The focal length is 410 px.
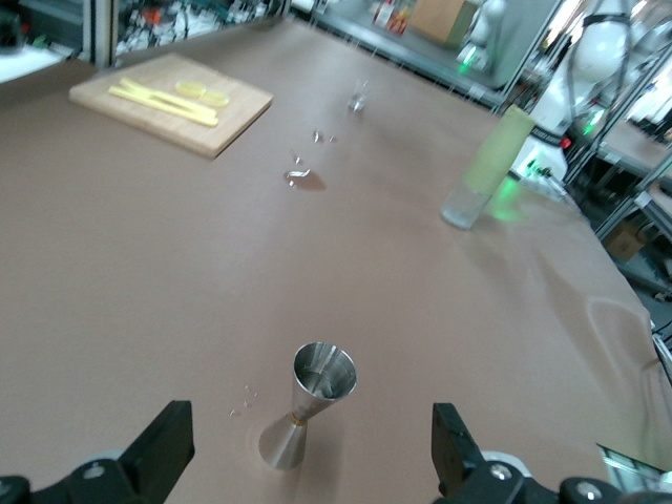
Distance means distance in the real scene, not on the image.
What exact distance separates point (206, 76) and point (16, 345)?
2.309 ft

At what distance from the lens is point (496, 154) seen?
27.88 inches

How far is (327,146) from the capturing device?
86.2 centimetres

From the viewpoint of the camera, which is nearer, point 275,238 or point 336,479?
point 336,479

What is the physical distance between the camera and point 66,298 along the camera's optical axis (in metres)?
0.378

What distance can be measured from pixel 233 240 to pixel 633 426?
58.2 cm

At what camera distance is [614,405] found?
0.555 m

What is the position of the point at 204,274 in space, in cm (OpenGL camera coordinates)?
(-15.5, -2.1, -46.5)

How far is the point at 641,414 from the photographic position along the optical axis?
56.1 centimetres

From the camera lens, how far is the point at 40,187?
1.548 feet

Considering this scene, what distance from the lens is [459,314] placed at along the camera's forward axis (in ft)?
1.922

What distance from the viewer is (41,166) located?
499 millimetres

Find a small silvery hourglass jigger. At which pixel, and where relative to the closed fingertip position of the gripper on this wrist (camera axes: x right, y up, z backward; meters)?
(309, 415), offset (-0.012, -0.055, -0.137)

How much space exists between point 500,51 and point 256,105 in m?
2.459

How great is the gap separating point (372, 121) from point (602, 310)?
0.703m

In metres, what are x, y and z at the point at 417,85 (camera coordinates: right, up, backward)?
(0.320, 0.705, -1.671)

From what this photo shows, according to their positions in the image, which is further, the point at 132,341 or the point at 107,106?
the point at 107,106

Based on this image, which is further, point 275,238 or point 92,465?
point 275,238
